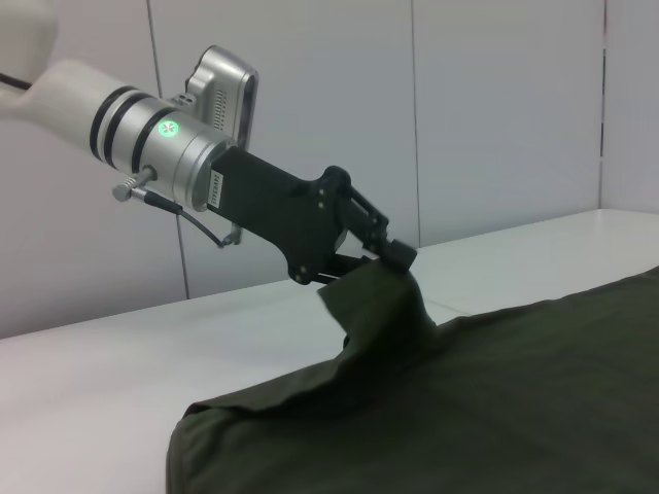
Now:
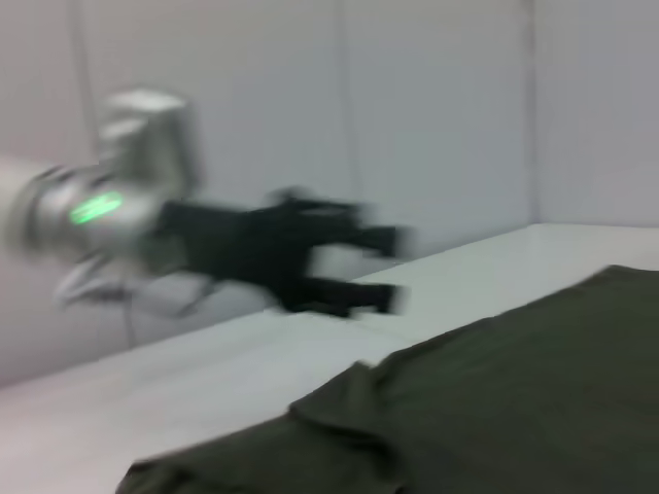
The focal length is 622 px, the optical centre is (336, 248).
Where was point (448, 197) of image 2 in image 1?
[512, 174]
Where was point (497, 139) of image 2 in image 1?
[570, 118]
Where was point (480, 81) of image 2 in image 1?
[558, 56]
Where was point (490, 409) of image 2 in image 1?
[550, 389]
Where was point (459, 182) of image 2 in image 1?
[525, 160]
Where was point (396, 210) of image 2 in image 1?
[457, 183]
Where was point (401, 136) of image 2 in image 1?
[469, 107]
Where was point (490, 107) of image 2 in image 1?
[566, 84]
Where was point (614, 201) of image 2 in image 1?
out of view
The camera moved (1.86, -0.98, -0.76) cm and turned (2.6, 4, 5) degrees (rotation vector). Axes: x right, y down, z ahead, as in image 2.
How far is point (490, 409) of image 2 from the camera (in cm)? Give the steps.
Match in image 1: (550, 389)
Lens distortion: small
Corrected for the turn = (550, 389) rotated by (-2.6, -4, -5) degrees = (517, 398)
Parallax in x = 517 − 490 = 27 px
Pixels from centre = 517 − 336 = 181 px
Depth = (focal length × move right − pixels from centre × move ahead) / parallax = (622 × 1.86 − 181 × (-0.76)) / 27 = (1156.92 − (-137.56)) / 27 = 1294.48 / 27 = 47.9 cm
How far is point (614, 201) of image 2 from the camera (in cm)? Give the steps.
Match in image 1: out of view, so can't triangulate
Depth ≈ 111.1 cm
